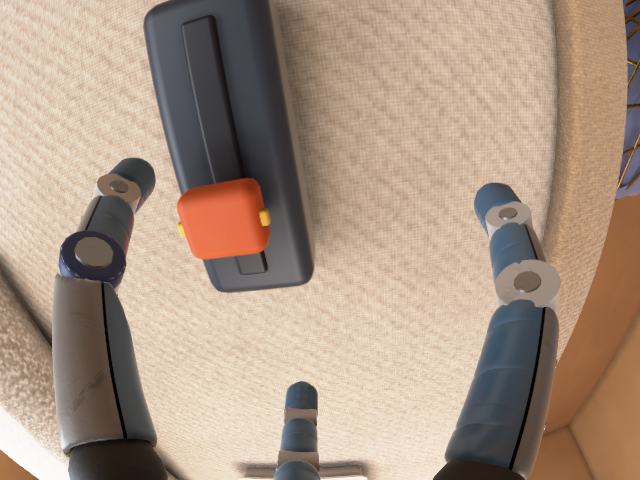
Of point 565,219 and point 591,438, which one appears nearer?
point 565,219

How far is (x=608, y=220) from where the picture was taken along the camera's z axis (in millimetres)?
268

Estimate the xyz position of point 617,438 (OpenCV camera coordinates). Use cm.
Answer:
(170.0, 113.5, 100.4)

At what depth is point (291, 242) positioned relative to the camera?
0.24 m

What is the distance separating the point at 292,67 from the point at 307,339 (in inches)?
11.75

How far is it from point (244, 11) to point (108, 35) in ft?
0.55

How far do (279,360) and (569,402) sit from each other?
78.78 inches

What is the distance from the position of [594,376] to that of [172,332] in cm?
206.9

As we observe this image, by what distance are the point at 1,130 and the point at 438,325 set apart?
0.61 m

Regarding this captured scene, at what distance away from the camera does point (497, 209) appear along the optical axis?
0.10 m

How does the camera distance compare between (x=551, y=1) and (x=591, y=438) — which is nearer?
(x=551, y=1)

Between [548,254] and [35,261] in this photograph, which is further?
[35,261]

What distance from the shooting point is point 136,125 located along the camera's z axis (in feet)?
0.84

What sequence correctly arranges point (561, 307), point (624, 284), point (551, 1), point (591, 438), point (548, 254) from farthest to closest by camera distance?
point (591, 438), point (624, 284), point (561, 307), point (548, 254), point (551, 1)

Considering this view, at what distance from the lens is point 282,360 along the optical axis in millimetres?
397

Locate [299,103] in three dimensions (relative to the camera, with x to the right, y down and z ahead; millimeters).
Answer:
(-17, -115, 253)

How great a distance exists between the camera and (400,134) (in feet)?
0.87

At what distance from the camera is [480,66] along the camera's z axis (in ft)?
0.76

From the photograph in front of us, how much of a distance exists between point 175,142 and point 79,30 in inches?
7.66

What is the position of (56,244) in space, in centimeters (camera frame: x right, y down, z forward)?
(-34.0, 0.6, 31.6)

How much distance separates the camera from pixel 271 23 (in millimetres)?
173

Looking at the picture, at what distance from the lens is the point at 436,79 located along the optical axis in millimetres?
240

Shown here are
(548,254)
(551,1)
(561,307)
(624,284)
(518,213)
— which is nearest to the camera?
(518,213)
